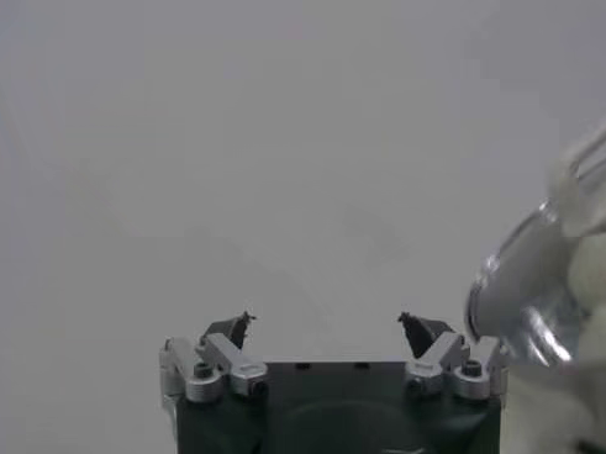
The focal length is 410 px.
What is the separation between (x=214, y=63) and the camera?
1.702 feet

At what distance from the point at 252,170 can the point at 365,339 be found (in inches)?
10.57

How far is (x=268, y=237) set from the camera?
0.529 m

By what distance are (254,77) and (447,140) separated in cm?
27.1

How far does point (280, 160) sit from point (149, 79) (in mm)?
191

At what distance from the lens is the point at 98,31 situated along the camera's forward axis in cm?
49.6

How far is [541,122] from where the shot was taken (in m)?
0.561

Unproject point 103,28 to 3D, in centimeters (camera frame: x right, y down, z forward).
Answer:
(-24.6, -24.3, 49.6)

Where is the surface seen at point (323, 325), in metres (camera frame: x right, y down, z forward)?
(0.028, 0.129, 0.536)

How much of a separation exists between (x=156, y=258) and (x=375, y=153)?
12.41 inches

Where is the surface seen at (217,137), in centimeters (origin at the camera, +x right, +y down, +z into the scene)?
(-10.9, -11.4, 52.0)

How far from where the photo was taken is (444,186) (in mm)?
554

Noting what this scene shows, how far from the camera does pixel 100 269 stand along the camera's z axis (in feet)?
1.641

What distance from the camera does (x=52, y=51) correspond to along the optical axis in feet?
1.597

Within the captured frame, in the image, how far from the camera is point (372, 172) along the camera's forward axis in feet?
1.782

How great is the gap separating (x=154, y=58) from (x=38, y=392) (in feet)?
1.429

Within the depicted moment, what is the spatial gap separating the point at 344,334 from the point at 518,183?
32.1 cm

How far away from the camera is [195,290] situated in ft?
1.699
